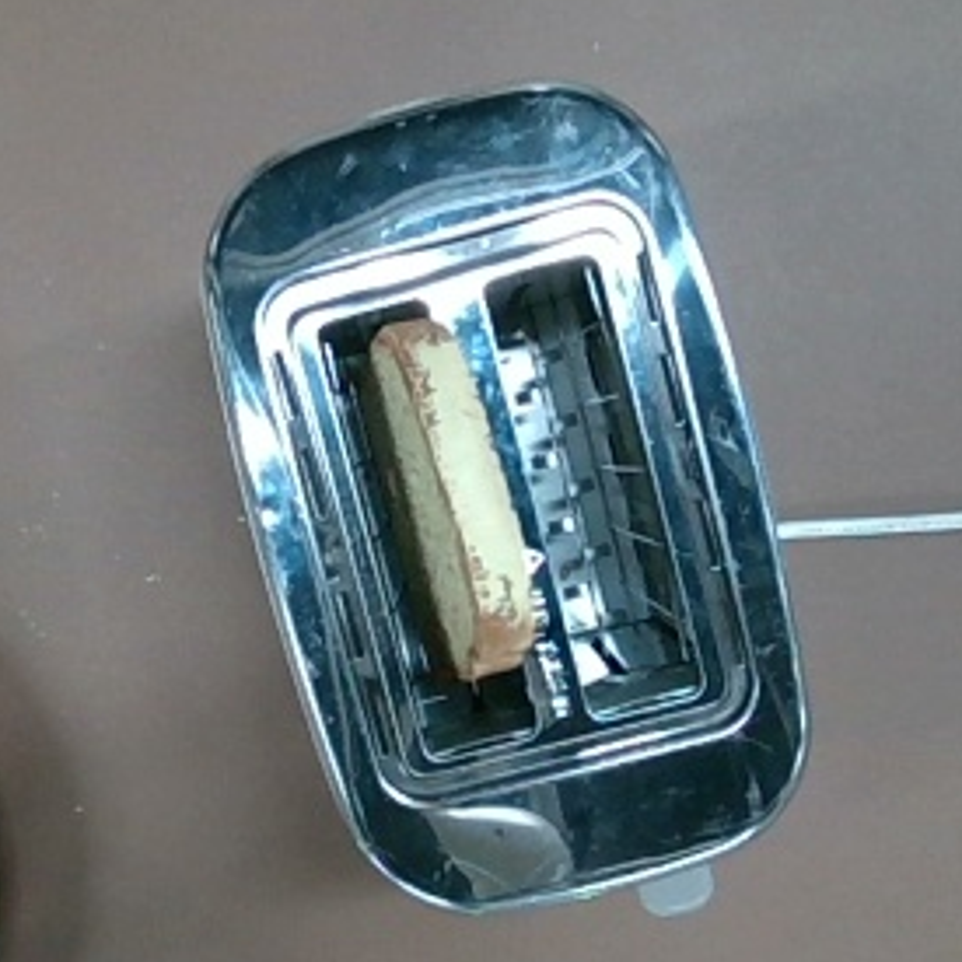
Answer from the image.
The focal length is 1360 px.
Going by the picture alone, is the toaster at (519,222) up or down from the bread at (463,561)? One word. up
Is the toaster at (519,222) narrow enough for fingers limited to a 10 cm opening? nope
